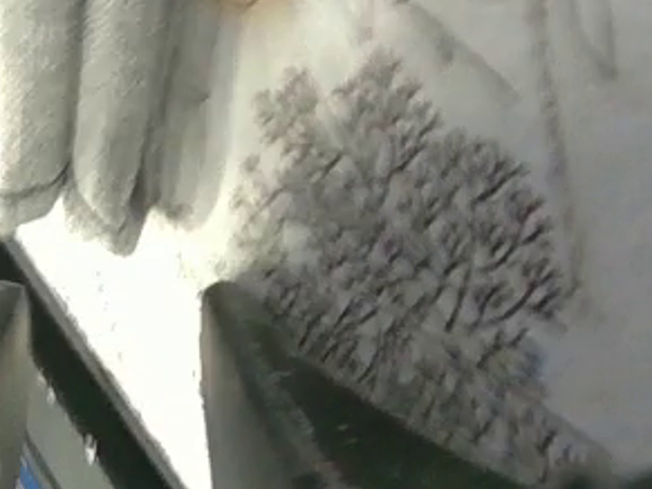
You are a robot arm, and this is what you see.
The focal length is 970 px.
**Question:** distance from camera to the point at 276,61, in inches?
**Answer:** About 4.7 inches.

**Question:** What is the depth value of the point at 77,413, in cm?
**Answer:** The point at 77,413 sits about 23.3 centimeters away.

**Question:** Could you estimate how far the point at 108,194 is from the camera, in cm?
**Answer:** The camera is 14.9 centimeters from the point at 108,194.

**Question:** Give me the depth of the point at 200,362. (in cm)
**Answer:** The camera is 15.5 centimeters from the point at 200,362.

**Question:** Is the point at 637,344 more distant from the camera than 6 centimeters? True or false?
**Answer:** True

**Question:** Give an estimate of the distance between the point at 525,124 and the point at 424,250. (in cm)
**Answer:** Roughly 2.2 centimeters.

